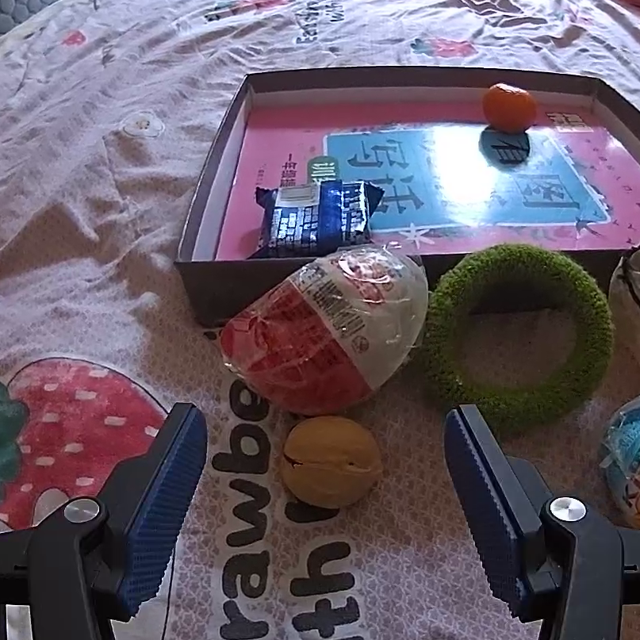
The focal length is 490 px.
**If one sentence says the tangerine seen at (x=507, y=105) is not left of centre and another says the tangerine seen at (x=507, y=105) is not right of centre, which sentence is correct, the first or the second?**
the first

**Suppose the lens faces south horizontally: is the shallow cardboard box seen at (x=220, y=153) more to the east or west of the image centre?**
east

**Exchanging the tangerine seen at (x=507, y=105) with the large red-and-white surprise egg seen at (x=326, y=335), does the large red-and-white surprise egg seen at (x=326, y=335) travel toward the image's left or right side?**
right

**With two side-by-side cameras at this spot, which would have the bigger pixel offset between views: the walnut or the tangerine seen at (x=507, y=105)?**
the walnut

**Zoomed in at the bottom of this image and scrolling up, which of the tangerine seen at (x=507, y=105) or the walnut comes into view first?**
the walnut

